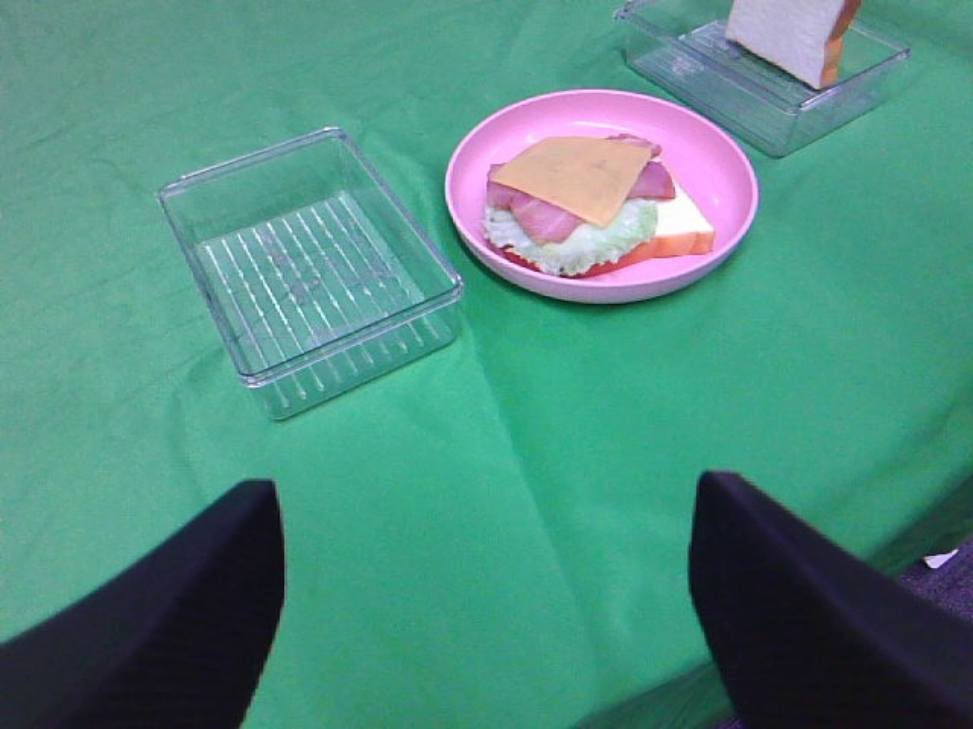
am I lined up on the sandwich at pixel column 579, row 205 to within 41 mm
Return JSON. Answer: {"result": false}
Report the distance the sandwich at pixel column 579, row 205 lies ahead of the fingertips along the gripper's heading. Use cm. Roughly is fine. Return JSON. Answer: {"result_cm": 37}
